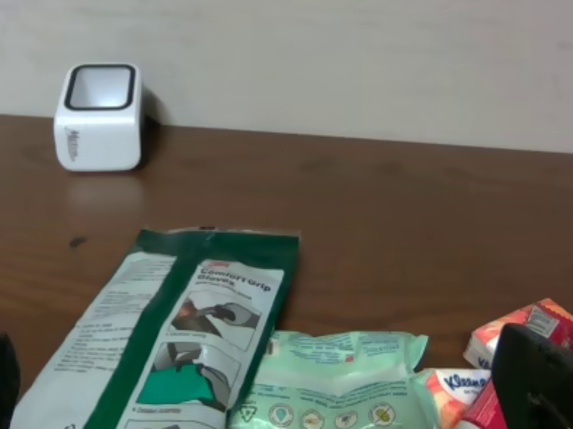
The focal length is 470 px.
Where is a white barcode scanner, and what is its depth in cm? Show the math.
Position in the image: (98, 115)
Opposite edges: (55, 117), (141, 117)
Apparent size = 141 - 55 = 86 px
Real size ≈ 8.7 cm
Distance from the camera = focal length · real size / apparent size = 470 · 8.7 / 86 = 47.5 cm
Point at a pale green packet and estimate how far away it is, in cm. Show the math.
Position in the image: (336, 397)
Opposite edges: (250, 393), (426, 393)
Apparent size = 426 - 250 = 176 px
Real size ≈ 9.3 cm
Distance from the camera = focal length · real size / apparent size = 470 · 9.3 / 176 = 24.8 cm
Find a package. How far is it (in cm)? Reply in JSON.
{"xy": [143, 381], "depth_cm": 25.4}
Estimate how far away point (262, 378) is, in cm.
26.6
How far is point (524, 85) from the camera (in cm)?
55.6
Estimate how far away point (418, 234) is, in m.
0.430
